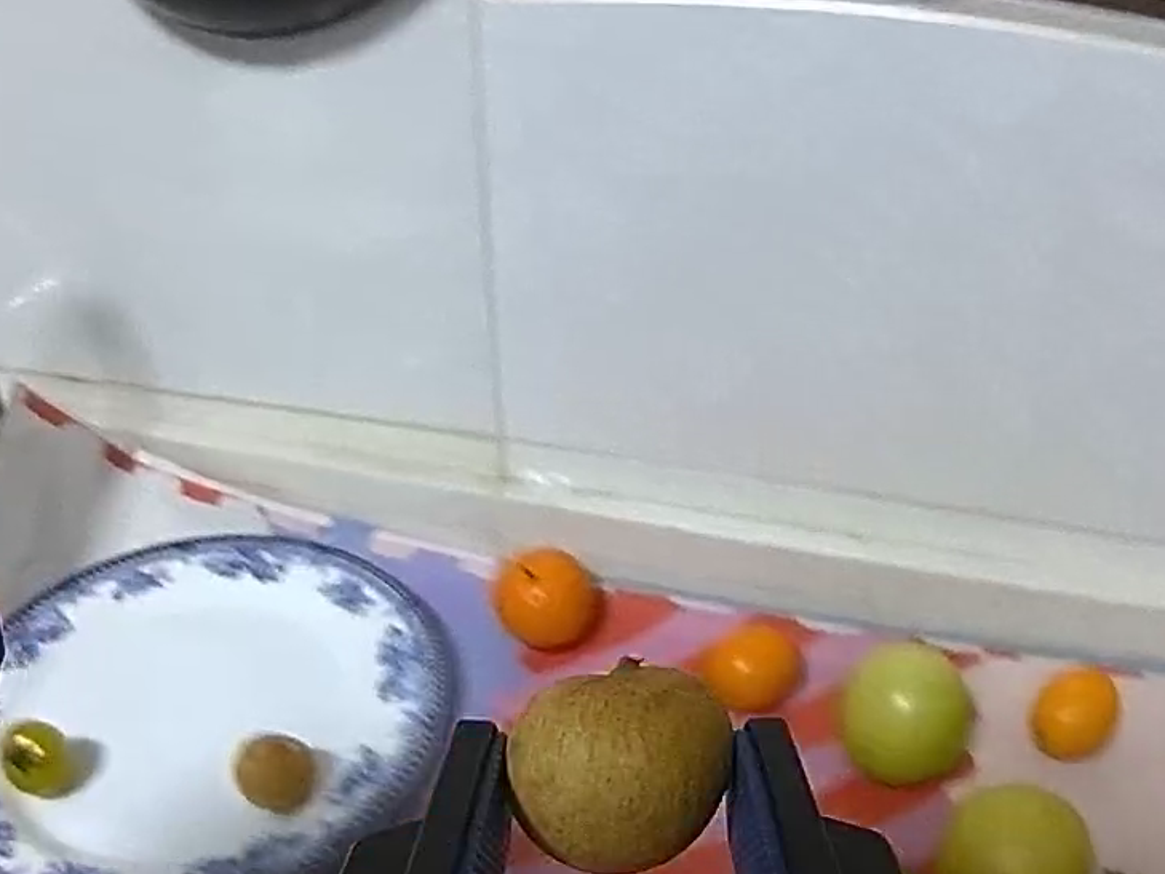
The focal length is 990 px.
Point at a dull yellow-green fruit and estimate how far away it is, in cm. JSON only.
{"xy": [617, 764], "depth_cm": 11.0}
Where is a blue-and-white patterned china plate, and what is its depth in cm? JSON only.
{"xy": [155, 655], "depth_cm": 38.7}
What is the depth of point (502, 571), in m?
0.394
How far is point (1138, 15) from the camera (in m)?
0.306
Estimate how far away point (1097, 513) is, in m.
0.353
